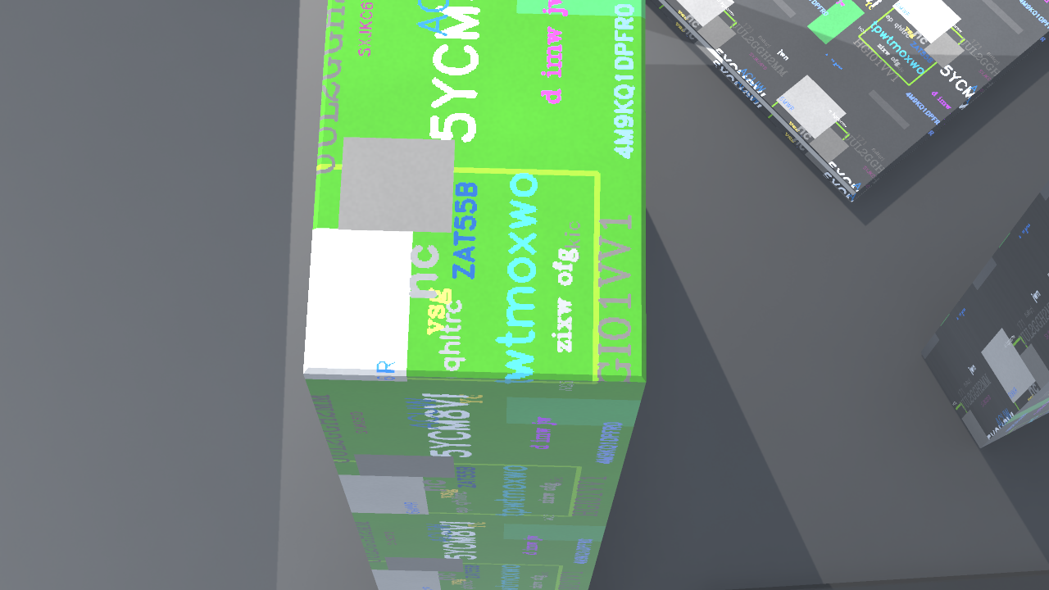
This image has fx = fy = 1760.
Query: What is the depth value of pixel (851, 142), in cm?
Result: 60.4 cm
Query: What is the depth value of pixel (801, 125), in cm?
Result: 60.6 cm
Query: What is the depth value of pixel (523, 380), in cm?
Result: 28.5 cm
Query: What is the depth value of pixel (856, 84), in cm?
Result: 61.2 cm
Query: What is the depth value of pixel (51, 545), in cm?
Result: 56.3 cm
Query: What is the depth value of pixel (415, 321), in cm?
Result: 28.6 cm
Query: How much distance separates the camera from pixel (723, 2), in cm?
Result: 62.2 cm
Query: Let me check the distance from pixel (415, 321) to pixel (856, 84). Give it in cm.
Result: 36.0 cm
